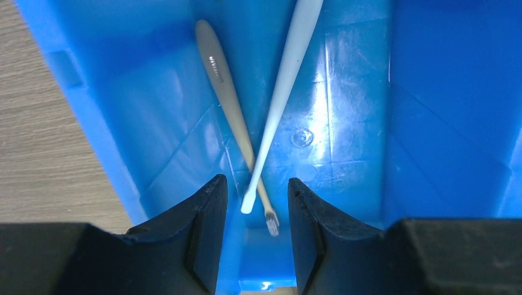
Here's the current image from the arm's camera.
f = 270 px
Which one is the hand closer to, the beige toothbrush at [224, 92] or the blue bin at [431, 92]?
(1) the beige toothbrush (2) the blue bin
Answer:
(1) the beige toothbrush
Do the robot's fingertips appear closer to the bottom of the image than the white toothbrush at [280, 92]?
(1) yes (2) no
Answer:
(1) yes
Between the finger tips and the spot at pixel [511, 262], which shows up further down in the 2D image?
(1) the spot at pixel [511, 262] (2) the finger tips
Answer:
(1) the spot at pixel [511, 262]
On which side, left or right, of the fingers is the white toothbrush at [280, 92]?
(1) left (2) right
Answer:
(2) right
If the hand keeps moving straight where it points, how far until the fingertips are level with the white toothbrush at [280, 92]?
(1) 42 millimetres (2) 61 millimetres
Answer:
(2) 61 millimetres
